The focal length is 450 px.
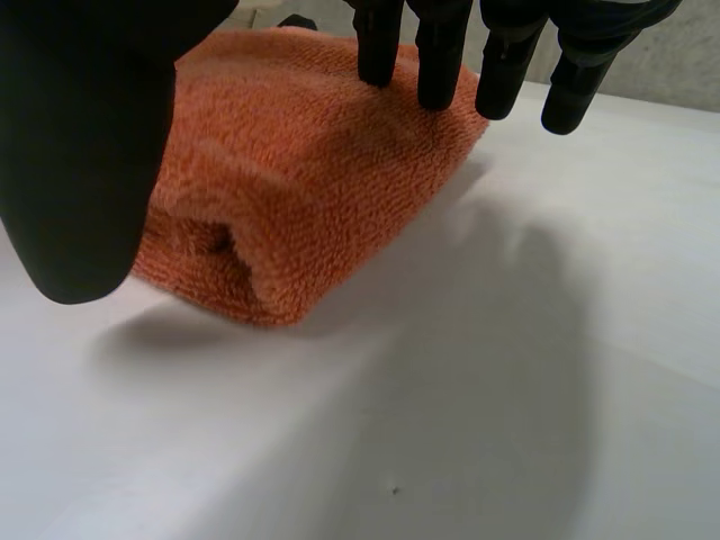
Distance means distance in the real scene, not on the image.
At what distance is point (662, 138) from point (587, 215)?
0.204 meters

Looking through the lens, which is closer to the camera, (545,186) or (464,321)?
(464,321)

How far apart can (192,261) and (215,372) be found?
1.54 inches

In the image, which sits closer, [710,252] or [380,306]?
[380,306]

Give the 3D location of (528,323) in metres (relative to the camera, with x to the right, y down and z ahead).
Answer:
(0.053, 0.018, 0.136)

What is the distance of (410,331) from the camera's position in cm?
13.2

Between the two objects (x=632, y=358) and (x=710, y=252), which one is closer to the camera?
(x=632, y=358)

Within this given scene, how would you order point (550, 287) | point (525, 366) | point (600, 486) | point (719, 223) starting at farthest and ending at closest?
1. point (719, 223)
2. point (550, 287)
3. point (525, 366)
4. point (600, 486)

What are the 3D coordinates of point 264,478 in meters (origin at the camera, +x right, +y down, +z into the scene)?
(-0.019, 0.045, 0.093)

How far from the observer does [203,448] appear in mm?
98

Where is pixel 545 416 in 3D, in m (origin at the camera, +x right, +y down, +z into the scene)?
(0.045, 0.036, 0.106)

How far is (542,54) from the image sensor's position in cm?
58.5

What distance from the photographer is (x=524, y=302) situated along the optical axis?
145mm

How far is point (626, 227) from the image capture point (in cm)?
19.6

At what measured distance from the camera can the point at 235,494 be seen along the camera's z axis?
0.090 metres

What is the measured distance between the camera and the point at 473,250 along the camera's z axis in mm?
173

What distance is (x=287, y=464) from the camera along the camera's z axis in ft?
0.309

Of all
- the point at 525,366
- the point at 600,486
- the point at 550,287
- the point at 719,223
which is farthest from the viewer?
the point at 719,223

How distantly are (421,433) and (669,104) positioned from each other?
0.607 metres

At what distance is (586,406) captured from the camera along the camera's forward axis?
109mm

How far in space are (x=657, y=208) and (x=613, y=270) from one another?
0.081 m

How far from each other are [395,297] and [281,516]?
7.6 cm
